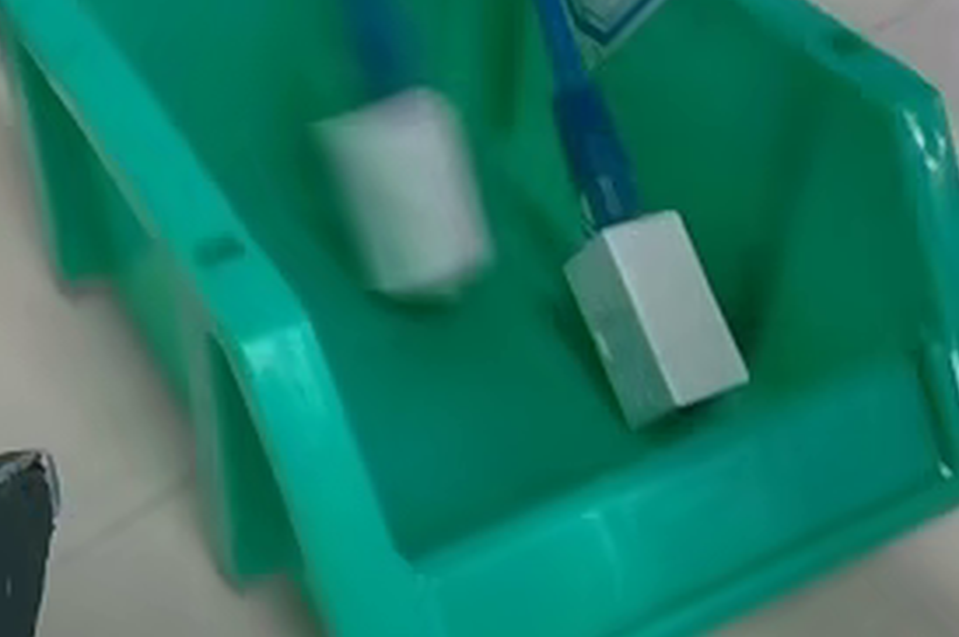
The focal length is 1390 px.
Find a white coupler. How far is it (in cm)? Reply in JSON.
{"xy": [659, 313], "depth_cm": 23.8}
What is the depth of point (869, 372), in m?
0.21
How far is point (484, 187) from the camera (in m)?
0.29
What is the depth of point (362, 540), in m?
0.18
